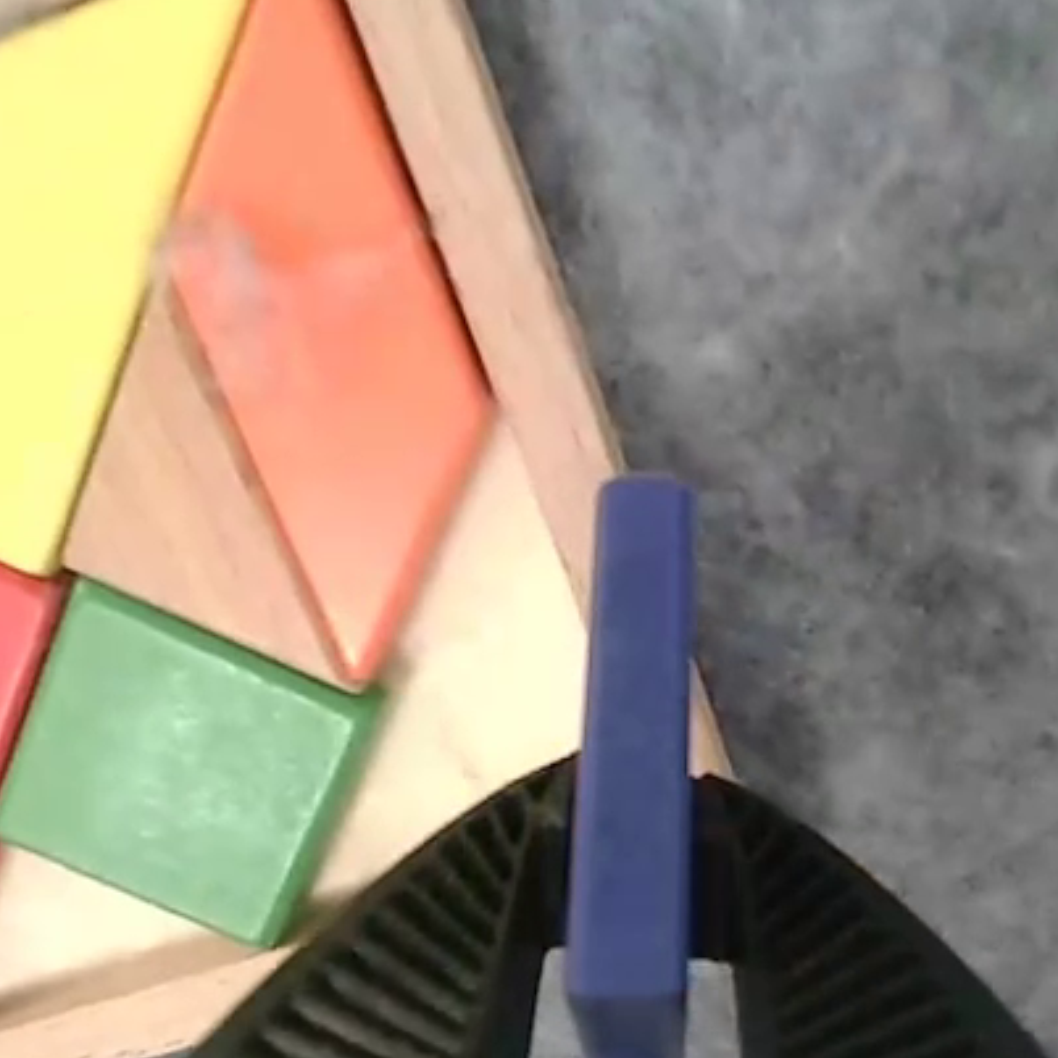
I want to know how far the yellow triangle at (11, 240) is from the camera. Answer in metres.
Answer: I'd say 0.127 m.
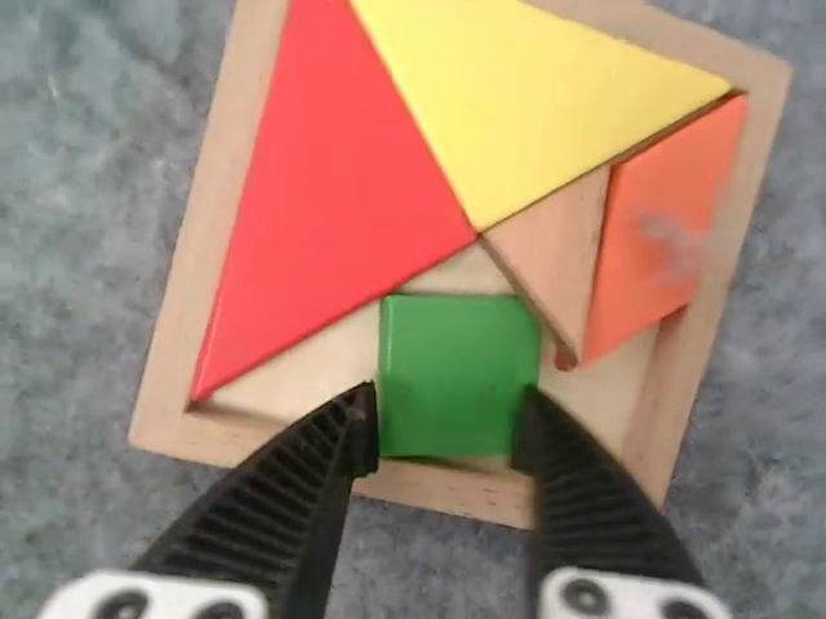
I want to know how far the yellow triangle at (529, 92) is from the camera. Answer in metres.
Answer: I'd say 0.129 m.
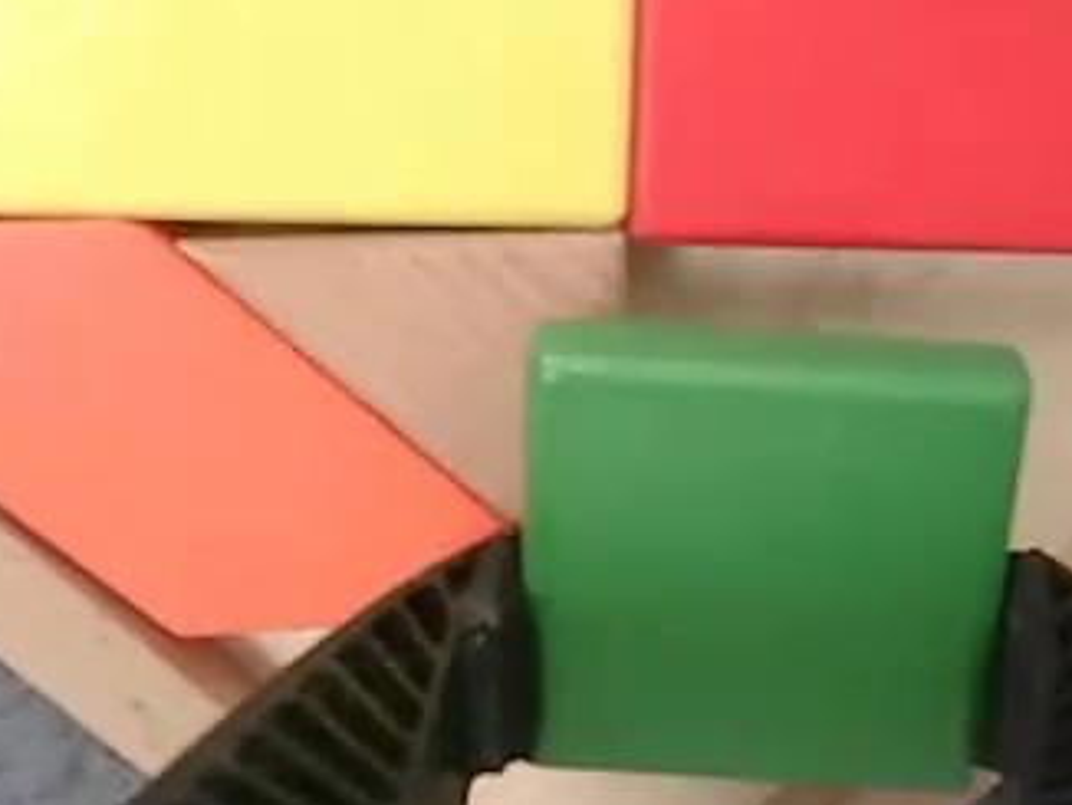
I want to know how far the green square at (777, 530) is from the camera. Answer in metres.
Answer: I'd say 0.109 m.
